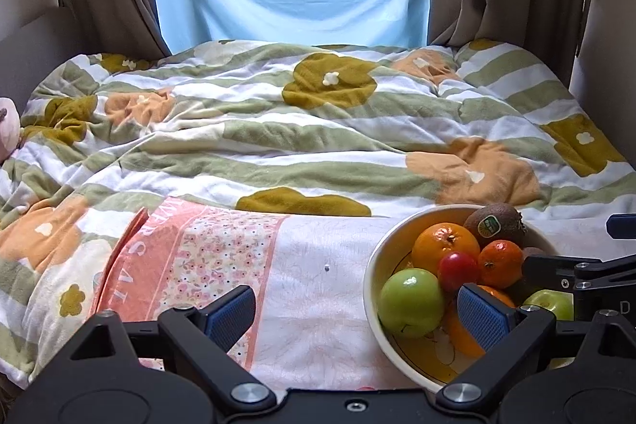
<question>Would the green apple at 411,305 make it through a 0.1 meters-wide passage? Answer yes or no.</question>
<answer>Yes</answer>
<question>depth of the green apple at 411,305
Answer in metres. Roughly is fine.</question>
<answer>0.25</answer>
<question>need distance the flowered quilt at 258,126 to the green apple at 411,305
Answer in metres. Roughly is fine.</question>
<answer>0.66</answer>
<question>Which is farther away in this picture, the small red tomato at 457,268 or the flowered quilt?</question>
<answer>flowered quilt</answer>
